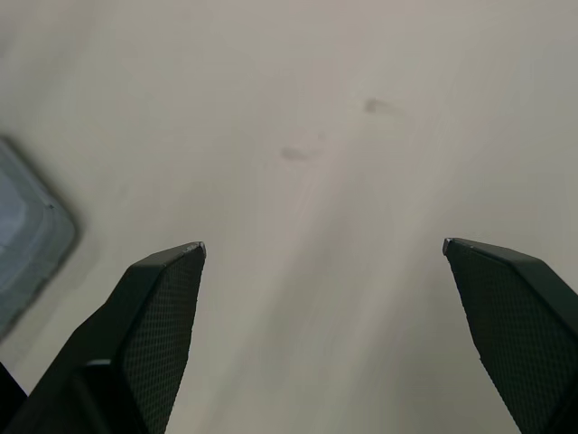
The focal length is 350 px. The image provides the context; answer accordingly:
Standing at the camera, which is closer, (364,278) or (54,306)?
(364,278)

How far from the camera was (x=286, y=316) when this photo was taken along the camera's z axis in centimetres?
15.6

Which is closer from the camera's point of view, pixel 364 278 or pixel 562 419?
pixel 562 419

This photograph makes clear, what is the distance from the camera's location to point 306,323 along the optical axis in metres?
0.153

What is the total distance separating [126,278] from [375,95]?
15.7cm

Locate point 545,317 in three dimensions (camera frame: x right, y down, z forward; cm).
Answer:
(4.7, 1.7, 6.3)

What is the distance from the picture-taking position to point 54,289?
0.216 metres

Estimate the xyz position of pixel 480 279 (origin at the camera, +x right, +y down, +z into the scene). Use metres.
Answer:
(0.047, 0.014, 0.085)

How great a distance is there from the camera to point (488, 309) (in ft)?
0.267

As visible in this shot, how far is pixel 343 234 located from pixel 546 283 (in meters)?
0.099

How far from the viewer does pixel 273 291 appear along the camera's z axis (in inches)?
6.41

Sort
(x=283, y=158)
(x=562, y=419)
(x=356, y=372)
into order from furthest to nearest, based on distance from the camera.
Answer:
(x=283, y=158) > (x=356, y=372) > (x=562, y=419)

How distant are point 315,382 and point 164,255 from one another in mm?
91

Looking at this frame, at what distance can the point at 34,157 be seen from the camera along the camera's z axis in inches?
10.67

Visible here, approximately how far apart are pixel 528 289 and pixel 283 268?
11.2 cm

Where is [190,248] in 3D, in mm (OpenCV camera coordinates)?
(-26, 7, 93)

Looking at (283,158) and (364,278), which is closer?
(364,278)

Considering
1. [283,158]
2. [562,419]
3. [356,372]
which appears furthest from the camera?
[283,158]

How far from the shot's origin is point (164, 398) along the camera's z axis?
0.070m

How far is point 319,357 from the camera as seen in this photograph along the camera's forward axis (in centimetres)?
14.5

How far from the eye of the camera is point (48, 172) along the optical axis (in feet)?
0.842

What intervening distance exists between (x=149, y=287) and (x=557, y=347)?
0.074 metres
